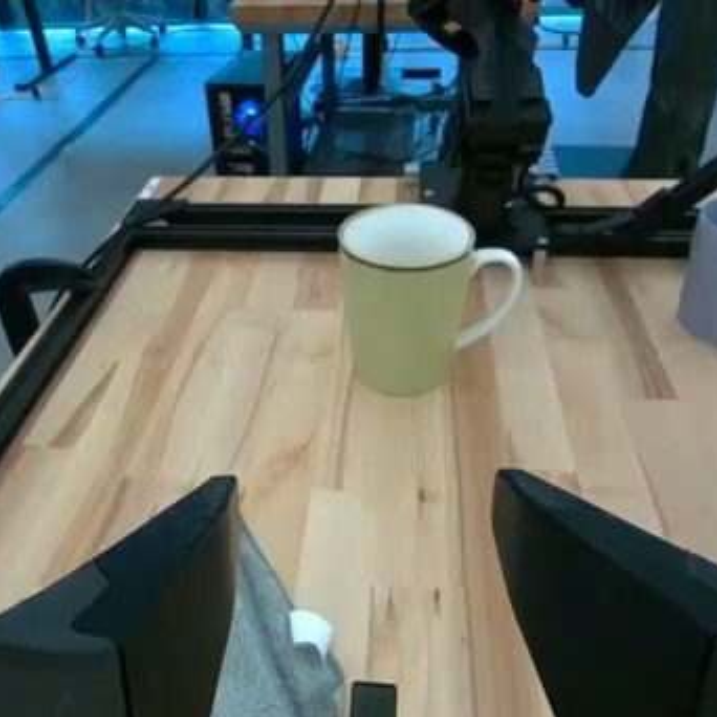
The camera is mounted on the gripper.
- Do you disagree or agree: the gripper isn't to the right of the handle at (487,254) in the wrist camera image.
- agree
- Which side of the gripper, left or right, faces toward the handle in the camera image?
- right
